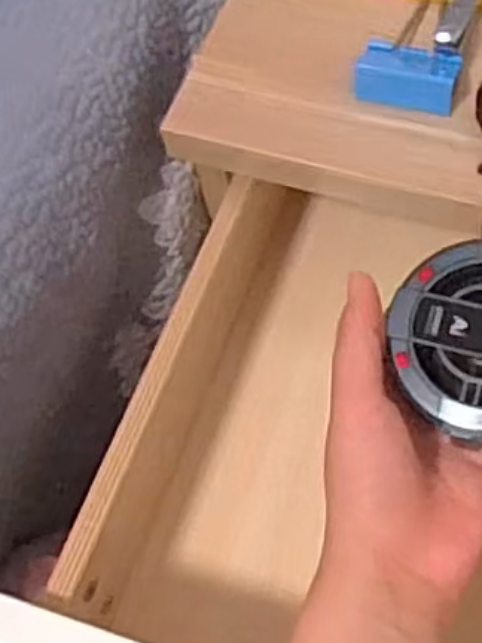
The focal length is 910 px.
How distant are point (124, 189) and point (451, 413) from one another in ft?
0.755

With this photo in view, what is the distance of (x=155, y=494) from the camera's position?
484mm

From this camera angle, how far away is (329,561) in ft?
1.136

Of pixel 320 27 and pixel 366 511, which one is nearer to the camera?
pixel 366 511

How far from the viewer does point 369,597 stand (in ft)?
1.091

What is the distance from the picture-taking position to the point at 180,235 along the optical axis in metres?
0.552

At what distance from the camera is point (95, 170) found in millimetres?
476

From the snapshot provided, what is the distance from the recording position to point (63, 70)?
1.525 feet

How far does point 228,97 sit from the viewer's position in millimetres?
468

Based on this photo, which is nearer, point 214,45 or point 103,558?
point 103,558

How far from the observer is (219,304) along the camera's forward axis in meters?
0.503

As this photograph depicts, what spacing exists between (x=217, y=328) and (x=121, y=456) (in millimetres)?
101

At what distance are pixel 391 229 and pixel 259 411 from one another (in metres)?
0.135

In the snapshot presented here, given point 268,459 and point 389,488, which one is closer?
point 389,488

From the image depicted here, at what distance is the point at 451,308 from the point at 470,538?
89 mm

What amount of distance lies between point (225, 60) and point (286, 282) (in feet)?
0.459

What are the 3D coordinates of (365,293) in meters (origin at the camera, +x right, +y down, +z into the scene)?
(0.051, -0.011, 0.371)

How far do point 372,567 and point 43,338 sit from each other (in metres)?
0.215

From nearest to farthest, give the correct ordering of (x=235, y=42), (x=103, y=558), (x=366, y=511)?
(x=366, y=511) → (x=103, y=558) → (x=235, y=42)

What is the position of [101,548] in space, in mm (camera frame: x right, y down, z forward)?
(-63, 104, 437)

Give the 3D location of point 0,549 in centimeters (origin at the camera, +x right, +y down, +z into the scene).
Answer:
(-11.8, 11.2, 47.6)

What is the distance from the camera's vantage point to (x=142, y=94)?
49.9 cm

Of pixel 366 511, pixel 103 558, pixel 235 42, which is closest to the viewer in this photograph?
pixel 366 511
